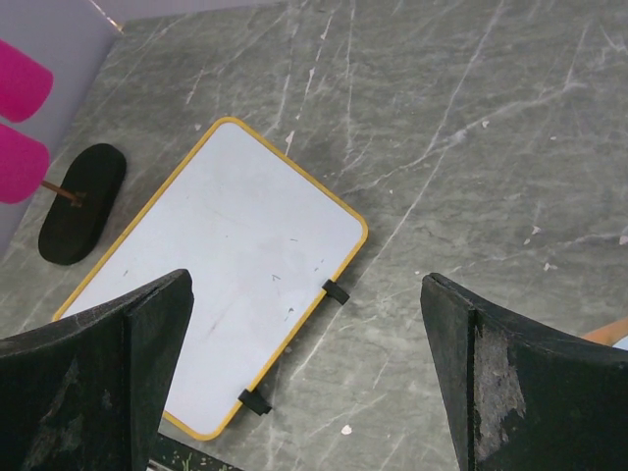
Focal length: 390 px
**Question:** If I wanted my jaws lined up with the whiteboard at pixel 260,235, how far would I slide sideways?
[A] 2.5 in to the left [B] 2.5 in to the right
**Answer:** A

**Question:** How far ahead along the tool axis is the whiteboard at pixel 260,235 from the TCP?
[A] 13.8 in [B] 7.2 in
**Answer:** B

